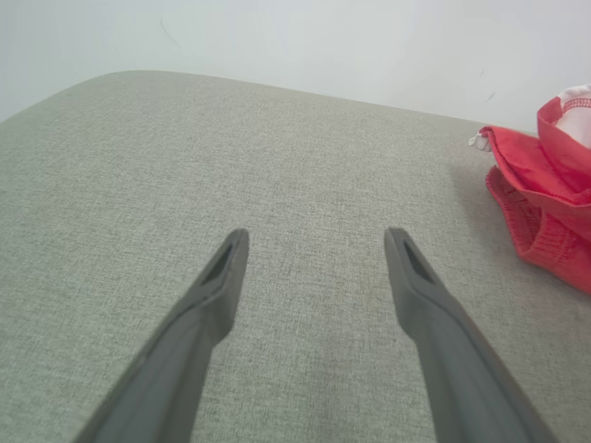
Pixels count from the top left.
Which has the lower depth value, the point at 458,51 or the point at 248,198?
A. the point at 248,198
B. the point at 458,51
A.
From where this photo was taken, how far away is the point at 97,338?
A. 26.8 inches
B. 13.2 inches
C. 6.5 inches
C.
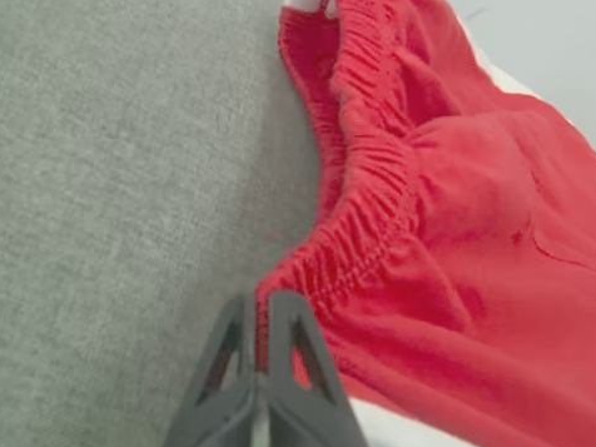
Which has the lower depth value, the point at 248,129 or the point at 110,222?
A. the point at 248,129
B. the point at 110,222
B.
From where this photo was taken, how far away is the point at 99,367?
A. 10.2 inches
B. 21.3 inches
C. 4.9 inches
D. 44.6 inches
C.
